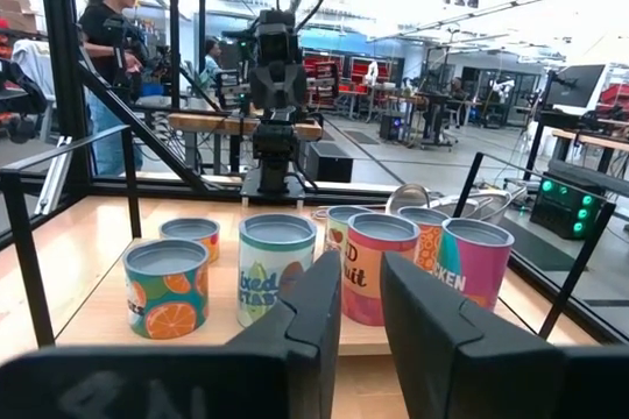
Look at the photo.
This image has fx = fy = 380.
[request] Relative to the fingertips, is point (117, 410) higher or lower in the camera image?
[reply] Lower
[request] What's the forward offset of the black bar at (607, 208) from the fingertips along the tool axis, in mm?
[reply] About 204 millimeters
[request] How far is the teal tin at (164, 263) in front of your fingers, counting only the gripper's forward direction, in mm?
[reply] About 173 millimeters
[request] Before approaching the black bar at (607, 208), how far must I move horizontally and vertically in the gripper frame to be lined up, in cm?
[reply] Right by 22.5 centimeters and down by 5.4 centimeters
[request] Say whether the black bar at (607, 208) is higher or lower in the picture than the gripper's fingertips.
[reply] Higher
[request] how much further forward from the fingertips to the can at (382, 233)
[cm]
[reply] About 21.2 centimeters
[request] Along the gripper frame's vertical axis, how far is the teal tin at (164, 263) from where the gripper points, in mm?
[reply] Down by 90 millimeters
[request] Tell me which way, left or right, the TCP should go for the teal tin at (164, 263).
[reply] Left
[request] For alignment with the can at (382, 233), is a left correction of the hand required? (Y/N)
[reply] N
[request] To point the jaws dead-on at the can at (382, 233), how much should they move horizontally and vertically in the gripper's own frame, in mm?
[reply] Right by 36 millimeters and down by 81 millimeters
